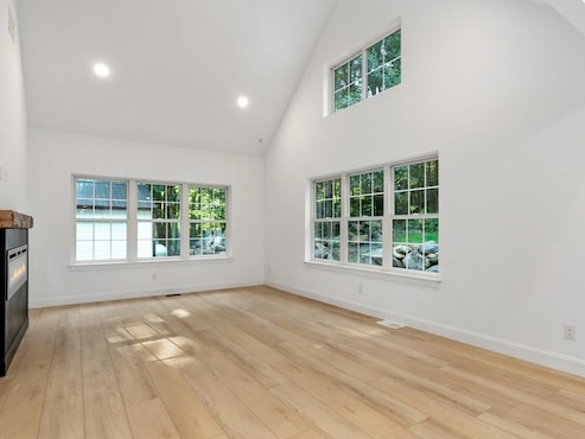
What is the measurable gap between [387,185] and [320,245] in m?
1.73

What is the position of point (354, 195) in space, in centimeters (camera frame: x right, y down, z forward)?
(90, -34, 503)

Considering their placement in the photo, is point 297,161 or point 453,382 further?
point 297,161

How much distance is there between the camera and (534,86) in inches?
112

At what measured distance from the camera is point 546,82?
2.76m

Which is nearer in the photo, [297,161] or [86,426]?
[86,426]

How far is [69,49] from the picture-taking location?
4.63 meters

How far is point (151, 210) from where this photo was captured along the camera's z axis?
6.23m

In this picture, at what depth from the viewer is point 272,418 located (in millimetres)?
2034

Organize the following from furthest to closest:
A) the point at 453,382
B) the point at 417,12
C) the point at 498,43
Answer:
the point at 417,12 → the point at 498,43 → the point at 453,382

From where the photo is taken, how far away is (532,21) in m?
2.84

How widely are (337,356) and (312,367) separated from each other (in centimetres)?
32

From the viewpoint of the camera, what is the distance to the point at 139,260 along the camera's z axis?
605 cm

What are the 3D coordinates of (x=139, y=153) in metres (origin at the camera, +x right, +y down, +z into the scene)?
(-2.54, -1.09, 6.04)

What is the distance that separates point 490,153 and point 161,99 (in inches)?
183

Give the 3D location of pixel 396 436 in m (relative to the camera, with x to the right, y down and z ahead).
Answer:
(0.56, 1.16, 1.81)

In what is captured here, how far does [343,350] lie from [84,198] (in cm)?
481

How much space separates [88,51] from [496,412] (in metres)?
5.73

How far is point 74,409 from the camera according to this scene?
220cm

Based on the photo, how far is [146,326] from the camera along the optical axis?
4107 mm

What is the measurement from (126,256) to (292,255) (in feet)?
9.07

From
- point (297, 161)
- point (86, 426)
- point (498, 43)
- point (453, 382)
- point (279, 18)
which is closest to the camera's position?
point (86, 426)

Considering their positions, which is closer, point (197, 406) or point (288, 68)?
point (197, 406)
